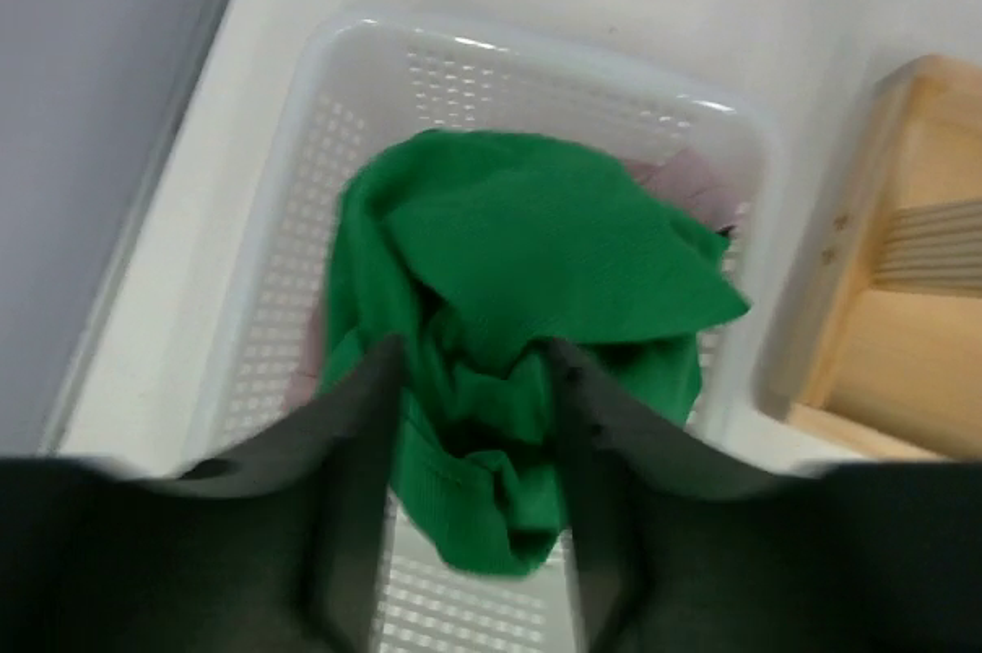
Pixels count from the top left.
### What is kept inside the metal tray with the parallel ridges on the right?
The ridged tray on the right is not metal; it looks like light-coloured wood, and nothing is seen lying in the visible part of it.

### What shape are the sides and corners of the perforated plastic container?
It is roughly rectangular, with straight sides and rounded corners.

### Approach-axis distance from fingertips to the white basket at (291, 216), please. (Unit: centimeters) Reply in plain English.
Measured along the approach axis, the fingertips are short of the white basket at (291, 216) by 16.7 centimetres.

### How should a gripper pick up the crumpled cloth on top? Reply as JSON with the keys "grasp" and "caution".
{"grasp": "pinch a raised fold of the fabric and lift straight up", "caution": "avoid also catching the cloth underneath or the container's rim"}

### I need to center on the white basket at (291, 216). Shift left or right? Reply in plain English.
For alignment with the white basket at (291, 216), the direction of travel is left.

